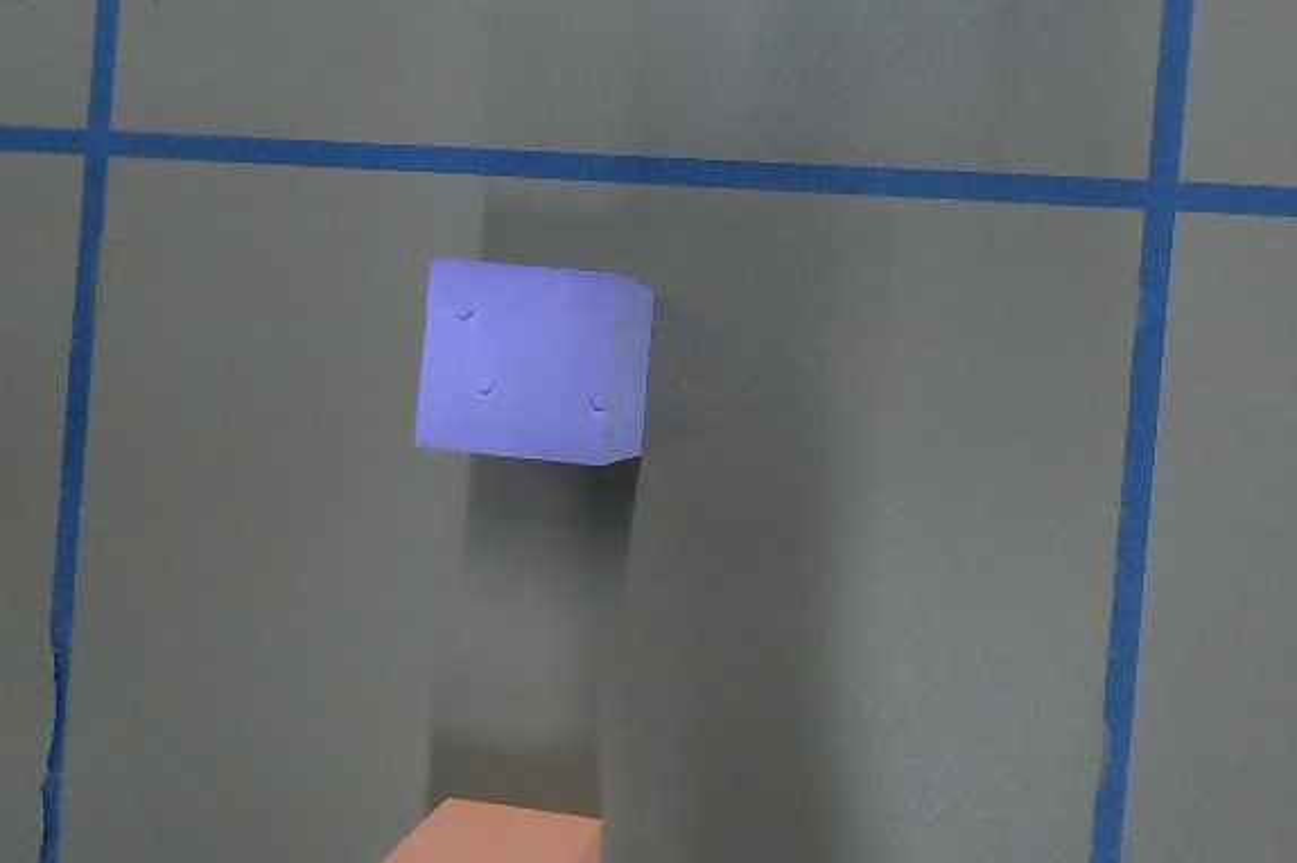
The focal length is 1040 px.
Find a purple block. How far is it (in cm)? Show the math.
Pixel: (534, 353)
Endpoints: (526, 456), (544, 267)
Apparent span = √((544 - 526)² + (456 - 267)²) = 190 px
Real span ≈ 5.9 cm
Depth = focal length × real span / apparent span = 1040 × 5.9 / 190 = 32.3 cm
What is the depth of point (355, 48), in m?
0.40
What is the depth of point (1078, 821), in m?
0.36
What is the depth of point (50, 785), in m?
0.42
